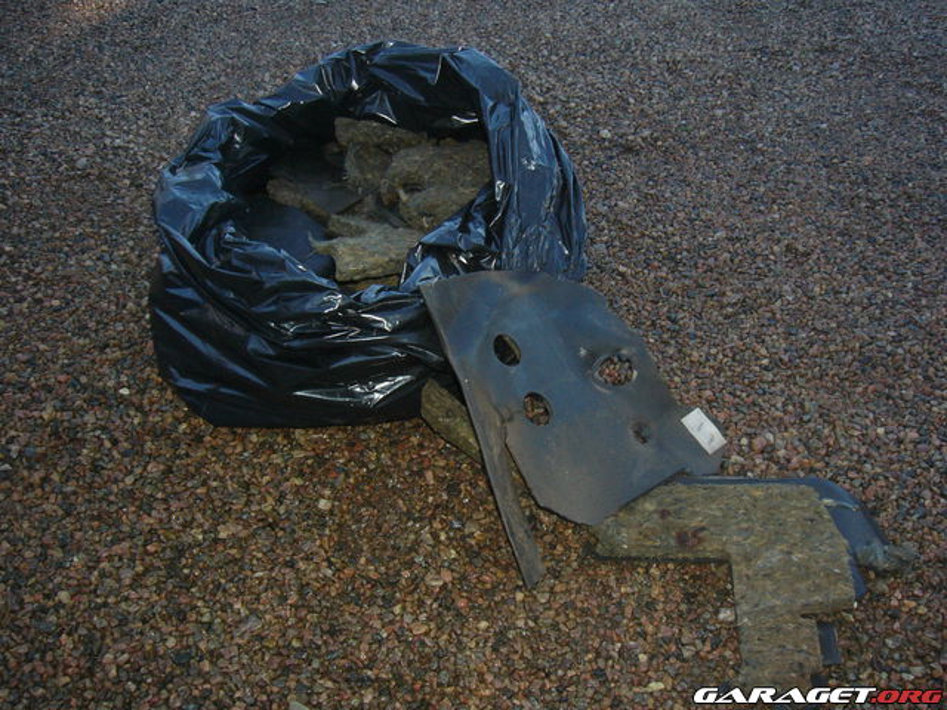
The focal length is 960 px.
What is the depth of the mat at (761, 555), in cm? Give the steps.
Edges: (594, 548), (849, 550)
Real size ≈ 32.2 cm
Size in the image = √((849 − 594)² + (550 − 548)²) = 255 px
Depth = focal length × real size ÷ size in the image = 960 × 32.2 ÷ 255 = 121.2 cm
